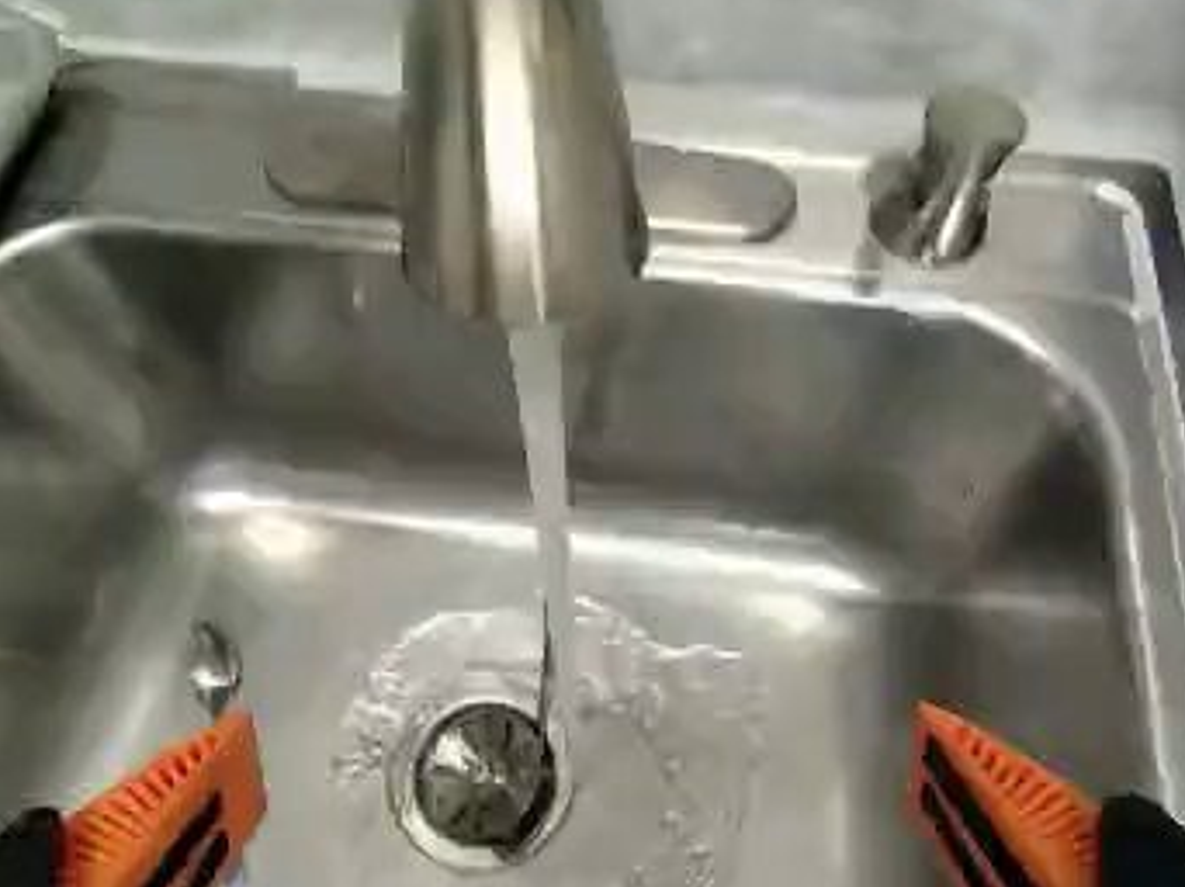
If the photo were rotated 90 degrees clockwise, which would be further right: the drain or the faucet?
the faucet
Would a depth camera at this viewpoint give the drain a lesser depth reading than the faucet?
no
